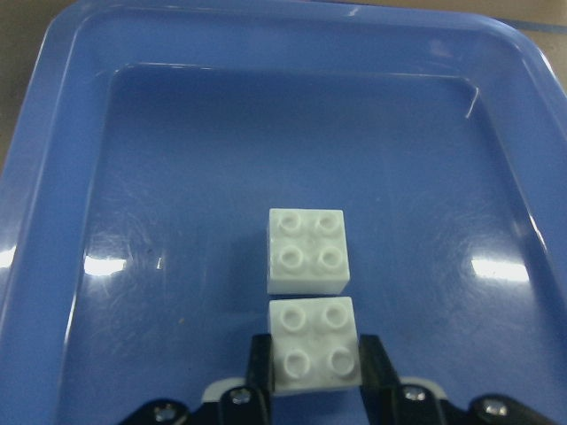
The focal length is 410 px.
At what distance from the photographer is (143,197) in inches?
7.58

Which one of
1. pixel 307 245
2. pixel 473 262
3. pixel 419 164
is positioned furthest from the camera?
pixel 419 164

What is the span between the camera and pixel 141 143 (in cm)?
20.7

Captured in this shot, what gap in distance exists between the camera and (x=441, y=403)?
10.8 cm

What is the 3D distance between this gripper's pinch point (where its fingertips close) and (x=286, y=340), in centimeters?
2.2

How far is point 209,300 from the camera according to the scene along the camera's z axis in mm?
172

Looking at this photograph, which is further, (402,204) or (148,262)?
(402,204)

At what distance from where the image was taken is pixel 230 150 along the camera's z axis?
212mm

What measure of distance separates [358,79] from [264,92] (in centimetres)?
5.9

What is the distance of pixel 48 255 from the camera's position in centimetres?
16.3

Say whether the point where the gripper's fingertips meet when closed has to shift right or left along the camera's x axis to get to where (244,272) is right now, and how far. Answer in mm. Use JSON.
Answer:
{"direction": "left", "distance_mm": 30}

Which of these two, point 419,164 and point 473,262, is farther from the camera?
point 419,164

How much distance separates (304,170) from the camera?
21.0cm

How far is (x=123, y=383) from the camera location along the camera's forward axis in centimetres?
15.3

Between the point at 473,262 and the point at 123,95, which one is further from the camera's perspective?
the point at 123,95

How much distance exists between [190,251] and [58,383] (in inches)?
2.74

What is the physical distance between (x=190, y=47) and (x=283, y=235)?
13.1 cm

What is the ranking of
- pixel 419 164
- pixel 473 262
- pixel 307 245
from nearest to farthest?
1. pixel 307 245
2. pixel 473 262
3. pixel 419 164

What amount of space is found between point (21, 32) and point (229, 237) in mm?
182

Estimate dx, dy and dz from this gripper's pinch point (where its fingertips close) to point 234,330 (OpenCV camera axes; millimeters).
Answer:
(-33, -11, 8)

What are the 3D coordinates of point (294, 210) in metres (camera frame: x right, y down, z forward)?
(0.002, 0.000, 0.174)

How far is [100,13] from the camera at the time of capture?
0.209m

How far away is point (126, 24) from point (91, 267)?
131 mm

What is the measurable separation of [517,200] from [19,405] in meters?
0.238

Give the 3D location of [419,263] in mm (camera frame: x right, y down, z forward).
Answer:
(61, 25, 192)

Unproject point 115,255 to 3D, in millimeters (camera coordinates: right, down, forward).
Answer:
(-75, 20, 177)

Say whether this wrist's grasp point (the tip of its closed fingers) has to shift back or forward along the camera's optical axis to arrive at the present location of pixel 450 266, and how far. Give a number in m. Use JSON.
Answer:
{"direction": "forward", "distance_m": 0.033}
